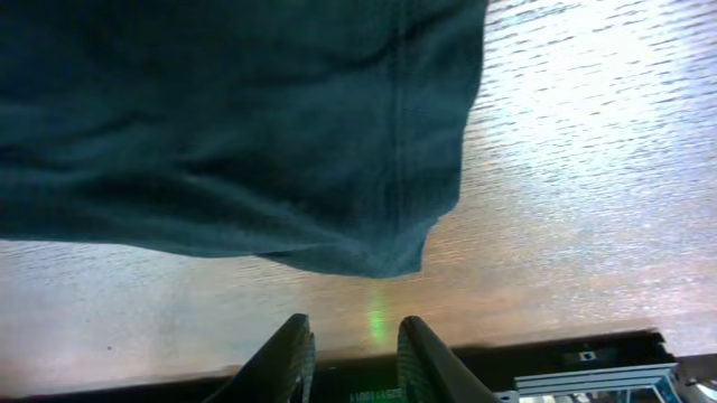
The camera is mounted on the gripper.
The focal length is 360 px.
Query: Vertically, in the gripper's view, how far is the garment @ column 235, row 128 from the jaws' center line?
a) 43 millimetres down
b) 43 millimetres up
Result: b
Query: What's the left-right separation from the fingertips to the garment?
a) 39 millimetres to the left
b) 39 millimetres to the right
Result: a
Query: What is the projected distance from the fingertips to the garment along the approach direction?
a) 127 millimetres
b) 64 millimetres
c) 90 millimetres
d) 45 millimetres
Result: d
